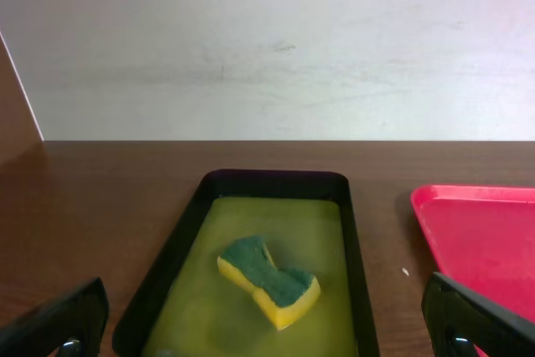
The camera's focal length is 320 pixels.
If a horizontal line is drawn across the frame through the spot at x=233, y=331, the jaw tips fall above it.
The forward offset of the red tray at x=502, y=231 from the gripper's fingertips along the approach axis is 23.6 cm.
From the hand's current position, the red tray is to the right.
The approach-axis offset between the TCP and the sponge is 13.6 cm.
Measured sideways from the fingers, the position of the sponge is 1.3 cm to the right.
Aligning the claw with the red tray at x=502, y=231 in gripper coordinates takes 27.3 cm to the right and 14.5 cm down.
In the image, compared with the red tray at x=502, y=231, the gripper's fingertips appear lower.
